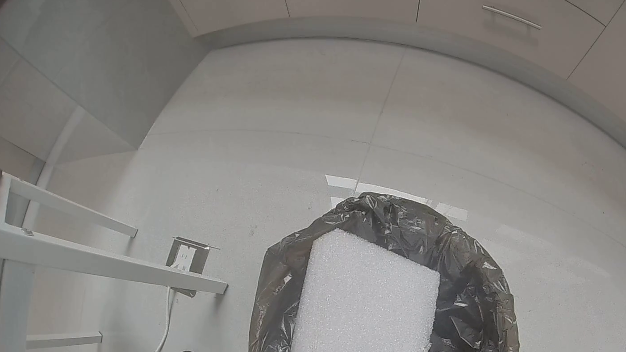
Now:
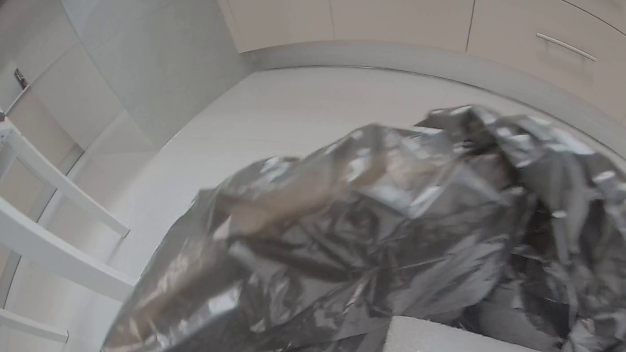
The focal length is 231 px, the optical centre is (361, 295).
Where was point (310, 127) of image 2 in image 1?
[281, 110]
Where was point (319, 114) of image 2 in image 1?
[286, 95]
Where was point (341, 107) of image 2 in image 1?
[305, 86]
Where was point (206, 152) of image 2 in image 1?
[189, 144]
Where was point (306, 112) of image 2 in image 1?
[274, 94]
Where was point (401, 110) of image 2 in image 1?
[359, 83]
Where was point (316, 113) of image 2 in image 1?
[284, 94]
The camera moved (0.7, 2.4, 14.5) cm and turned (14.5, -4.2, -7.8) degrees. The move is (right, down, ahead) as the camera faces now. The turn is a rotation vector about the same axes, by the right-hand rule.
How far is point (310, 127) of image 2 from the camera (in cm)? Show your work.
In image 1: (281, 110)
Lens distortion: too large to triangulate
Estimated depth ≈ 44.8 cm
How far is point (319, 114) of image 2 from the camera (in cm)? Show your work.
In image 1: (286, 95)
Lens distortion: too large to triangulate
Estimated depth ≈ 46.7 cm
